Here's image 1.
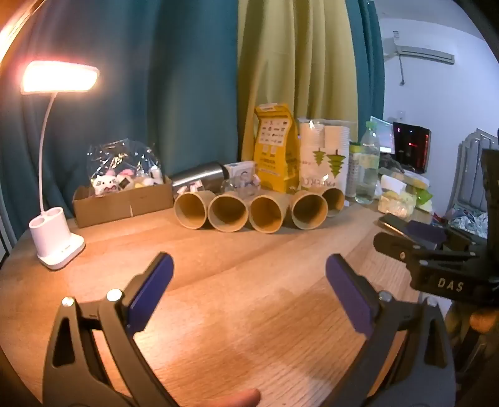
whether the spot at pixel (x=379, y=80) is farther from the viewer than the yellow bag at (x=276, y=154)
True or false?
true
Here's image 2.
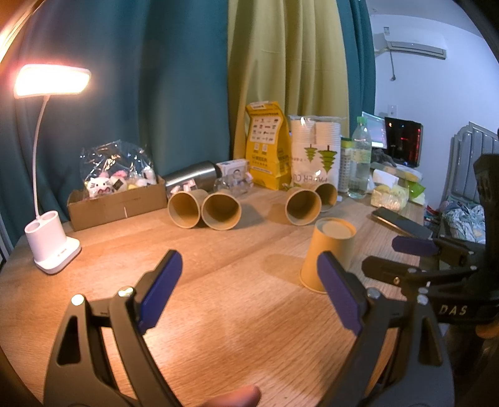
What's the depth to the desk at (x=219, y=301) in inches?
The depth at the desk at (x=219, y=301) is 8.0 inches.
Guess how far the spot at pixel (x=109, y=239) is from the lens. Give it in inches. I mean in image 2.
In camera coordinates, the spot at pixel (x=109, y=239) has a depth of 11.9 inches.
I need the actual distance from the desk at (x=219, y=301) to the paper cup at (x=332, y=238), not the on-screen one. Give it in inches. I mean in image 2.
The desk at (x=219, y=301) and the paper cup at (x=332, y=238) are 5.9 inches apart.
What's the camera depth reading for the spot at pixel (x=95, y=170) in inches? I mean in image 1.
Looking through the camera, the spot at pixel (x=95, y=170) is about 13.7 inches away.
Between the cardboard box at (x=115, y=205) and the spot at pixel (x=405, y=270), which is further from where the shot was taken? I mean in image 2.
Of the spot at pixel (x=405, y=270) and the cardboard box at (x=115, y=205), the one farther from the camera is the cardboard box at (x=115, y=205).
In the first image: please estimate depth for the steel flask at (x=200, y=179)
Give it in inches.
The camera is separated from the steel flask at (x=200, y=179) by 19.4 inches.
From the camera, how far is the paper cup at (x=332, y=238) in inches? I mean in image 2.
The z-distance from the camera to the paper cup at (x=332, y=238) is 7.6 inches.
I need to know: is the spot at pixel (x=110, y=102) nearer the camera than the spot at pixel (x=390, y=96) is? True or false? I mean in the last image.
true
